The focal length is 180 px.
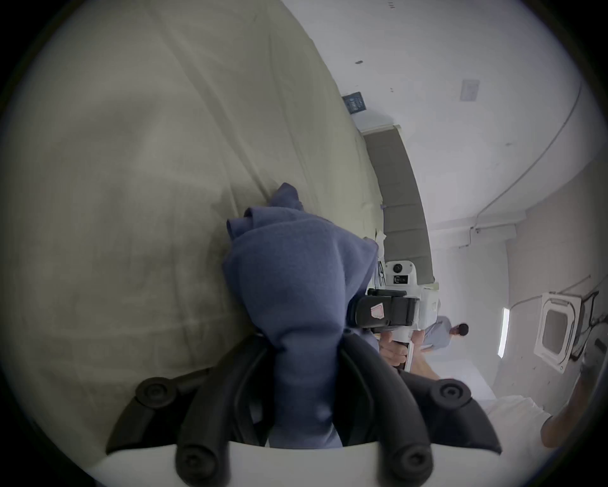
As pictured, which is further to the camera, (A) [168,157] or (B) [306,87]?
(B) [306,87]

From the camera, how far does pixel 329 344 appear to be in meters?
0.07

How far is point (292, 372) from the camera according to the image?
2.53 inches

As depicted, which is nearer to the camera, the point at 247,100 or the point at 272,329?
the point at 272,329

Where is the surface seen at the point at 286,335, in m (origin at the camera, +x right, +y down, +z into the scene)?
(-0.008, 0.038, 0.069)

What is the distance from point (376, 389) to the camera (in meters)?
0.05

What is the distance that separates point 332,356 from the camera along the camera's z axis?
0.07 meters

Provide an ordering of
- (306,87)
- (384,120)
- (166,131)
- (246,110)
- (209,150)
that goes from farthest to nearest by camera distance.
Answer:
(384,120)
(306,87)
(246,110)
(209,150)
(166,131)

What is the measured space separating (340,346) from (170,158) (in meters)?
0.11

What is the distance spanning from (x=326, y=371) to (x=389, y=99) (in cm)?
143.4

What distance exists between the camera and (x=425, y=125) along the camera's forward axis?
98.0 cm

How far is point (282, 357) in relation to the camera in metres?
0.07

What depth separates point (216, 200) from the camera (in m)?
0.08

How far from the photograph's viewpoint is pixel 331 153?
0.30 metres

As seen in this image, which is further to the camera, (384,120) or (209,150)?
(384,120)

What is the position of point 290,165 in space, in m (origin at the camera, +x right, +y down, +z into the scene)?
(-0.013, -0.074, 0.159)

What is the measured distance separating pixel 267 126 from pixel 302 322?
0.479 ft

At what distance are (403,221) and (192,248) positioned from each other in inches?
43.68

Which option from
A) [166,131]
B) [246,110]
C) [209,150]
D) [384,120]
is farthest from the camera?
[384,120]

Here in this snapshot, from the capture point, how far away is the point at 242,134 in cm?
10.1

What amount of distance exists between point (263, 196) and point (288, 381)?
10.9 centimetres

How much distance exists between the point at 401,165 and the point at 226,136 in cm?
123.2

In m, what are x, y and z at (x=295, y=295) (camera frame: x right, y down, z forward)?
(-0.004, 0.021, 0.071)
